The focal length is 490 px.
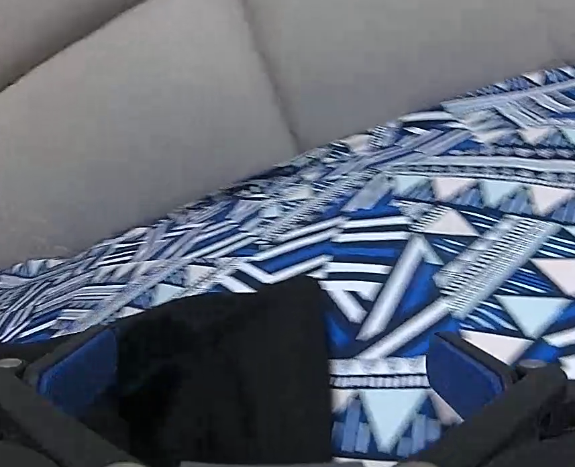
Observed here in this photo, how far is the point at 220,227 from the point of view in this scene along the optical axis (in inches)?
16.57

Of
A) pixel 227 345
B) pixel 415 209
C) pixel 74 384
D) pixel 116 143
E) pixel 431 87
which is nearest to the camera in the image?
pixel 74 384

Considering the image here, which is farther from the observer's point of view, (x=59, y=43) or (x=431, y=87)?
(x=59, y=43)

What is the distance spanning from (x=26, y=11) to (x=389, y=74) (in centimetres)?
45.2

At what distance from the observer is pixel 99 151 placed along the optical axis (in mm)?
541

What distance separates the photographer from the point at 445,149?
1.208ft

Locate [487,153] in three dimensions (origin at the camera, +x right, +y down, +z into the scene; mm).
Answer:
(141, -55, 330)

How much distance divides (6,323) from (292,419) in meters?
0.366

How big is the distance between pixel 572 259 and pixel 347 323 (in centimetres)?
11.7

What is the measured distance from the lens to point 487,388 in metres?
0.095

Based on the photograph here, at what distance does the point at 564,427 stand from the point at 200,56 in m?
0.507

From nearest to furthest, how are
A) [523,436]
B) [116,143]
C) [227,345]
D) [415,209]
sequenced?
[523,436]
[227,345]
[415,209]
[116,143]

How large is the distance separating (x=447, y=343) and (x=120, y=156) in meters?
0.494

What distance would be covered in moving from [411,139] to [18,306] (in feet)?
1.396

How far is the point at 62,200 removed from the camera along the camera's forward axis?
1.855 feet

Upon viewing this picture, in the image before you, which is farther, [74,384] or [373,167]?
[373,167]

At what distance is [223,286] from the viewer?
327 millimetres

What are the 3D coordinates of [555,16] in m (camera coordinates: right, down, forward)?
(0.265, -0.209, 0.407)

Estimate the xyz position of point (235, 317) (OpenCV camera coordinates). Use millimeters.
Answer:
(-29, 47, 277)

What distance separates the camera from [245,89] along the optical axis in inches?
20.23

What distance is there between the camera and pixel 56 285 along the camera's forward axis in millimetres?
477

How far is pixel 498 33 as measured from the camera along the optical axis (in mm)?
429
